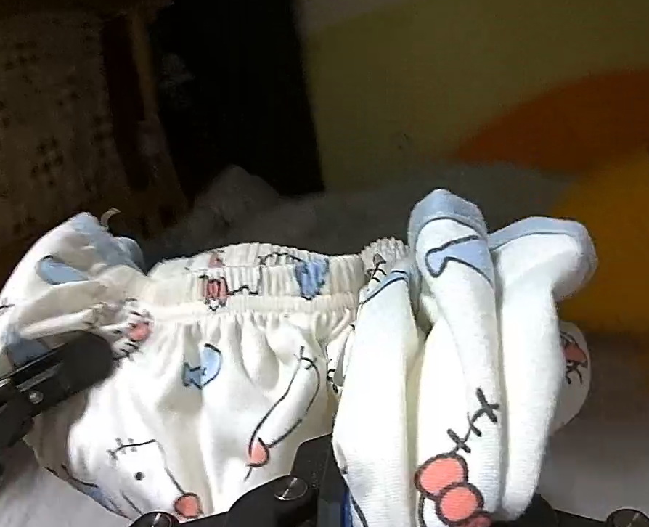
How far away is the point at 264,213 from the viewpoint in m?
1.035

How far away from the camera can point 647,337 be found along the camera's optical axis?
0.378 m

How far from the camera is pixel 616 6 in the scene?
27.40 inches

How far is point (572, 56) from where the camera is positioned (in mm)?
789

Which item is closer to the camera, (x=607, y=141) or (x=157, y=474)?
(x=157, y=474)

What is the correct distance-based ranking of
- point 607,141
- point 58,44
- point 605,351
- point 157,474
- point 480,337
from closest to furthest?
point 480,337 → point 157,474 → point 605,351 → point 607,141 → point 58,44

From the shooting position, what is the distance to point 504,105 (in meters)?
0.902

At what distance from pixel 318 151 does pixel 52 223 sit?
72.1 cm

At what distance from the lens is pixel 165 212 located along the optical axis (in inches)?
52.58

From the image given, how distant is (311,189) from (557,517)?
1.148 metres

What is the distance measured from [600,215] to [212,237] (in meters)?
0.928

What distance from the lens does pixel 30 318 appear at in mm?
147

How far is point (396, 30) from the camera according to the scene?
0.947 metres

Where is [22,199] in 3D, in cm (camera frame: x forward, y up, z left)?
(88.8, 16.1, 73.5)

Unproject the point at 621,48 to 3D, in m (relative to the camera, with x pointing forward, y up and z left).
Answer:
(0.727, 0.486, -0.619)

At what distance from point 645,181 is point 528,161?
0.396 m

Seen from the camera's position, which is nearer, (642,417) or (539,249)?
(539,249)

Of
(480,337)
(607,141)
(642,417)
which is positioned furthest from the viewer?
(607,141)

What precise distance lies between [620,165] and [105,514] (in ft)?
2.158

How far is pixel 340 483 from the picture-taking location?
82 millimetres

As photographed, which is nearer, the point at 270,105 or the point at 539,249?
the point at 539,249

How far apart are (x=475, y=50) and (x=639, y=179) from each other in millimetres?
645

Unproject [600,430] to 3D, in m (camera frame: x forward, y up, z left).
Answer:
(0.303, -0.141, -0.229)
